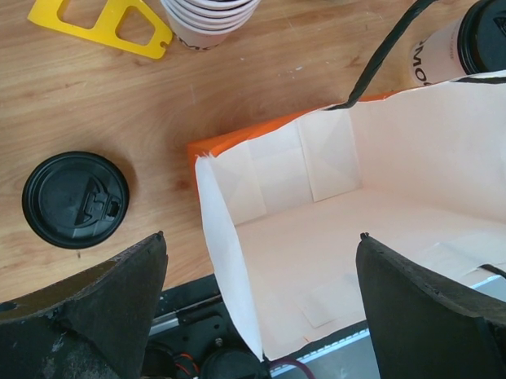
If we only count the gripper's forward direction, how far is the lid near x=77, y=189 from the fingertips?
14.1 cm

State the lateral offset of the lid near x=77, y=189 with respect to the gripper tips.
18.2 cm left

